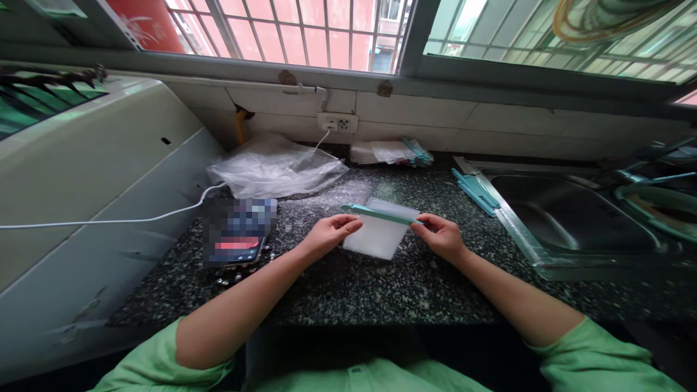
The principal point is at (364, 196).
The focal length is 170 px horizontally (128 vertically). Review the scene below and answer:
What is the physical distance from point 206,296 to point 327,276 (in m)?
0.178

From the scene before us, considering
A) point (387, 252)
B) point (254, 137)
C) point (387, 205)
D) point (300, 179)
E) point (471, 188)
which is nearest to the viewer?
point (387, 205)

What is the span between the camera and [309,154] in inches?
18.20

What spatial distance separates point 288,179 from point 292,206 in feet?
0.344

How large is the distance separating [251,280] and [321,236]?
0.111 meters

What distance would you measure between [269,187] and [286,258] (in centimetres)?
22.7

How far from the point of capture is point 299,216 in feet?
1.205

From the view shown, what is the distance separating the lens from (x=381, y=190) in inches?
17.61

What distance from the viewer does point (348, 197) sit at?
0.420 meters

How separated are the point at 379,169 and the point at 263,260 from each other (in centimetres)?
39.9

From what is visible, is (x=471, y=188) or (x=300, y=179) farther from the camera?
(x=471, y=188)

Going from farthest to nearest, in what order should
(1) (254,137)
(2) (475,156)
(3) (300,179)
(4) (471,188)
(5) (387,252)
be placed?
1. (2) (475,156)
2. (1) (254,137)
3. (4) (471,188)
4. (3) (300,179)
5. (5) (387,252)

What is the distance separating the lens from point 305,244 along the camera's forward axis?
0.250m

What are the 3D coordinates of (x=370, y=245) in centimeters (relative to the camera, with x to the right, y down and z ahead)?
(1.0, 11.4, 29.8)

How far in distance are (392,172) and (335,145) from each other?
24.1cm

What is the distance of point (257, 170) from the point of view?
1.448 feet

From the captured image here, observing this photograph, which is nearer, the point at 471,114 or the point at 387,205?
the point at 387,205

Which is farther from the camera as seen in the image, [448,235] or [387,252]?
[387,252]

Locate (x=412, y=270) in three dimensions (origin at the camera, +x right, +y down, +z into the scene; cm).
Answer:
(8.6, 17.5, 30.5)

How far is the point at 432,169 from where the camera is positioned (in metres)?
0.537

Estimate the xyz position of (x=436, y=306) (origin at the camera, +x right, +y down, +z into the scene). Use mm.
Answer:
(113, 229, 268)

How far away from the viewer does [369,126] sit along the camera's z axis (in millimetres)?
546

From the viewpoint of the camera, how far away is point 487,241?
0.366 m
